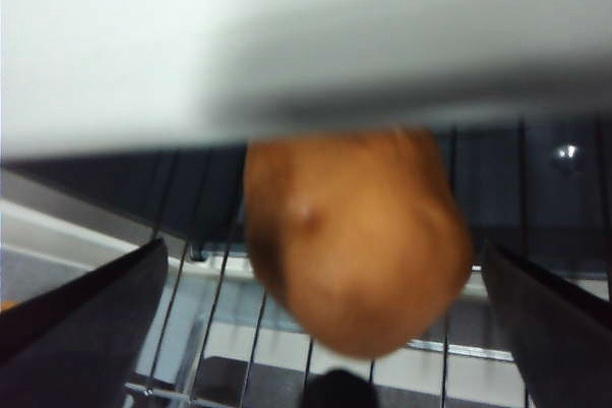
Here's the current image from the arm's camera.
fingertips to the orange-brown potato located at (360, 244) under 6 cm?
Yes.
